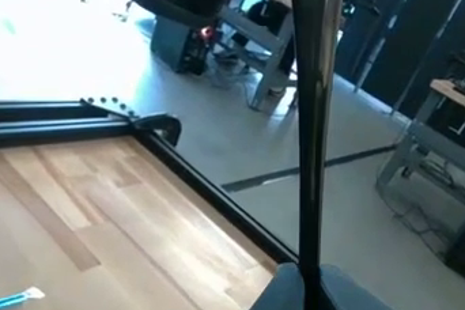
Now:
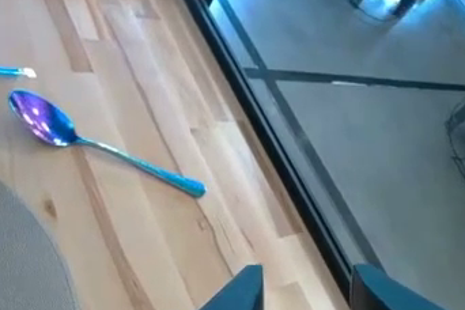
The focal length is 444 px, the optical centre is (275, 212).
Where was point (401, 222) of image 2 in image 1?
[378, 293]
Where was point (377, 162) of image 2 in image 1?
[333, 243]
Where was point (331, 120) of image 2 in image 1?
[276, 218]
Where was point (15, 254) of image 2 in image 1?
out of view
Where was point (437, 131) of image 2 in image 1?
[370, 196]
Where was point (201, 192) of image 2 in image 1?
out of view
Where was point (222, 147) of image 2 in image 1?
hidden
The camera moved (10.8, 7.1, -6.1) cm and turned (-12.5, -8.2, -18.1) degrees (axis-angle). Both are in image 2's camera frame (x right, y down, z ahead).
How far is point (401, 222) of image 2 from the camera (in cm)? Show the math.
Match in image 1: (378, 293)
Lens distortion: small
Without the rotation = (378, 293) rotated by (12.5, 8.2, 18.1) degrees = (427, 236)
Disparity in x = 427 - 401 = 26 px
Pixels from centre = 427 - 275 = 152 px
Depth = (focal length * move right - pixels from centre * move ahead) / disparity = (444 * 10.8 - 152 * (-6.1)) / 26 = (4795.2 - (-927.2)) / 26 = 5722.4 / 26 = 220.1 cm
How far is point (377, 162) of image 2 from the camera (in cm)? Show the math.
Match in image 1: (333, 243)
Lens distortion: small
Without the rotation = (333, 243) rotated by (12.5, 8.2, 18.1) degrees = (401, 174)
Disparity in x = 401 - 377 = 24 px
Pixels from centre = 401 - 275 = 126 px
Depth = (focal length * move right - pixels from centre * move ahead) / disparity = (444 * 10.8 - 126 * (-6.1)) / 24 = (4795.2 - (-768.6)) / 24 = 5563.8 / 24 = 231.8 cm
